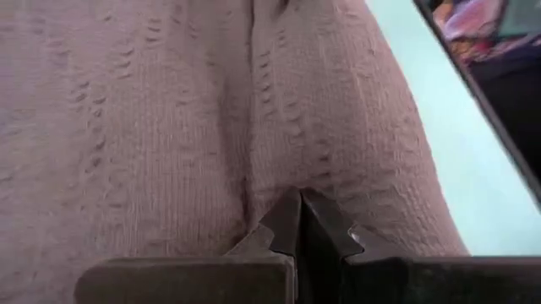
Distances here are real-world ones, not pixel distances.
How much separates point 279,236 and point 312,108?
6.1cm

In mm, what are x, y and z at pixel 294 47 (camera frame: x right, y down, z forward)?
(10, -48, 124)

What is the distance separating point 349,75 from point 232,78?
55mm

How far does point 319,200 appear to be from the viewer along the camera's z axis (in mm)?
93

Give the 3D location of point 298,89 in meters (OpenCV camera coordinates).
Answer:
(0.011, -0.028, 0.117)

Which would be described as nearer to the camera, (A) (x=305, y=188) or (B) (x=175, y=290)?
(B) (x=175, y=290)

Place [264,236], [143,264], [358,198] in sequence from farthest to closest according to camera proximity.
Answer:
[358,198] → [264,236] → [143,264]

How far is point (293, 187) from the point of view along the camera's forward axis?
106mm

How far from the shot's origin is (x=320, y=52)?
11.7cm

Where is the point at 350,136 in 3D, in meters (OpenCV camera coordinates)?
(0.029, -0.007, 0.104)

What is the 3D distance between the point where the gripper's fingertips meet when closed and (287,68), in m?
0.059

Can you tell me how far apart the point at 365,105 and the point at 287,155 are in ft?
0.118

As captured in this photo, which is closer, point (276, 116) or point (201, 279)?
point (201, 279)

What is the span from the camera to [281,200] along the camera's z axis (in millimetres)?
93

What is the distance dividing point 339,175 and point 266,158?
30 millimetres

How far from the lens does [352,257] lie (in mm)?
57

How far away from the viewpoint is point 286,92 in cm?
11.9

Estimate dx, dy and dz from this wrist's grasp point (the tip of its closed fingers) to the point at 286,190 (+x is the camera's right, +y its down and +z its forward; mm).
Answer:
(-5, -5, -6)

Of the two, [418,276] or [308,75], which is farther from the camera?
[308,75]

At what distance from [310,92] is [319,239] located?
63 millimetres

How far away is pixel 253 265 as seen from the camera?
3.5 centimetres

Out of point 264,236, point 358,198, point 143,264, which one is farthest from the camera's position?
point 358,198

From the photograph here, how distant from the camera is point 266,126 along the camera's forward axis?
0.387 feet

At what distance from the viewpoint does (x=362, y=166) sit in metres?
0.100
